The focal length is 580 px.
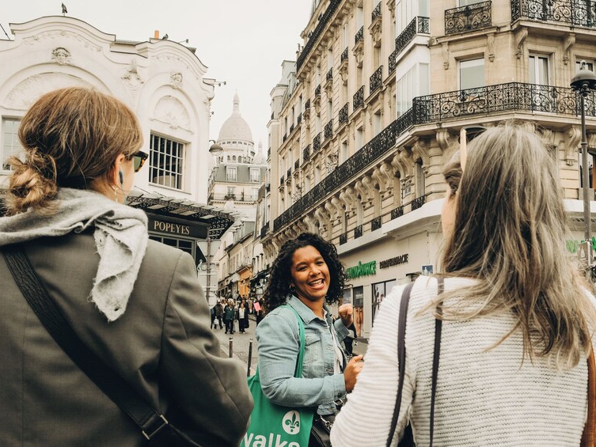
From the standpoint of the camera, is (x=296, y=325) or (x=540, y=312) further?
(x=296, y=325)

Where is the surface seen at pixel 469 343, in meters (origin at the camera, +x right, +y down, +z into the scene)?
(0.45, 0.32, 1.52)

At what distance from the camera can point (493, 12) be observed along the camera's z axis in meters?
21.3

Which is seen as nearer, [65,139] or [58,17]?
[65,139]

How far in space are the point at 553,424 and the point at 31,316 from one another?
4.73 ft

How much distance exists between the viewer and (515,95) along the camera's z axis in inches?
804

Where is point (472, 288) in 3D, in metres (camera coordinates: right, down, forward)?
(0.47, 0.18, 1.57)

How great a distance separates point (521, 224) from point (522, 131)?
0.99 ft

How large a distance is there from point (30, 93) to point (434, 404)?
19.2m

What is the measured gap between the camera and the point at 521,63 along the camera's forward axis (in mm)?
20932

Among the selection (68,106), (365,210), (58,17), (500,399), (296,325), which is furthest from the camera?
(365,210)

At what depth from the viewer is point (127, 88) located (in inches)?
777

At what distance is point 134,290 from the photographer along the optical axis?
1.63 metres

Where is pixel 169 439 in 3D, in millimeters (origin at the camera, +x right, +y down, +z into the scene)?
(-364, 614, 1652)

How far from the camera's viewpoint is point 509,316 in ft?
5.13

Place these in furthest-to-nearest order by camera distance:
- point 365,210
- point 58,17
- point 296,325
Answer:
1. point 365,210
2. point 58,17
3. point 296,325

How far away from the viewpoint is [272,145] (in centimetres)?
5157

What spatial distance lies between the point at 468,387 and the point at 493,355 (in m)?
0.11

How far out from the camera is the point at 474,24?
70.9 ft

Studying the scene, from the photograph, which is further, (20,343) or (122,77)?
(122,77)

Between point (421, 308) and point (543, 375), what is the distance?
38 centimetres

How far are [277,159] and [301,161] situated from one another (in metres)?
9.92

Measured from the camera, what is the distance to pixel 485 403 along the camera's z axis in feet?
4.95
